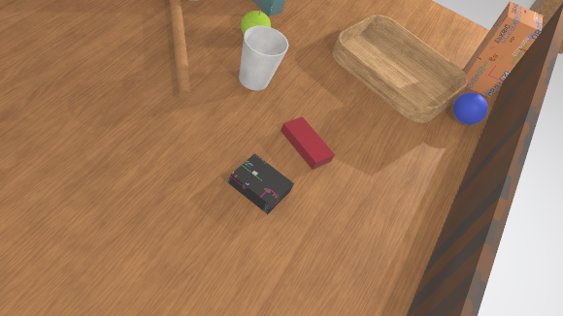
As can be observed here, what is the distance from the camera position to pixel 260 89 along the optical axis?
3.789 feet

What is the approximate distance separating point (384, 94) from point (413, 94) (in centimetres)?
8.3

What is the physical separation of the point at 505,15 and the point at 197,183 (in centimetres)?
74.5

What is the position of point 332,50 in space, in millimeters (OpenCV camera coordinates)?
(115, -243, 1298)

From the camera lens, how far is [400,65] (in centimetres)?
133.0

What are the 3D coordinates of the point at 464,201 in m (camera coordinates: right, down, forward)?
(0.359, 0.084, 1.160)

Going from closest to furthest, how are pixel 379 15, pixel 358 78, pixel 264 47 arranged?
pixel 264 47, pixel 358 78, pixel 379 15

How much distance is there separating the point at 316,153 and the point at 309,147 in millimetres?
18

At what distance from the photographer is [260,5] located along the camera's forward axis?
132.6 cm

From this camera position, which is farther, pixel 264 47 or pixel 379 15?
pixel 379 15

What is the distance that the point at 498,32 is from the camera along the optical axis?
1234 mm

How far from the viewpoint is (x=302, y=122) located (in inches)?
43.23

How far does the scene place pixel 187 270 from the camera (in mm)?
866

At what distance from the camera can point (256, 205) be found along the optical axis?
0.97 m

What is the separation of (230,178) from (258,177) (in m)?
0.05

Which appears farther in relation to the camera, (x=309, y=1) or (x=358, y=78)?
(x=309, y=1)

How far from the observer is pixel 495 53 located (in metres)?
1.27
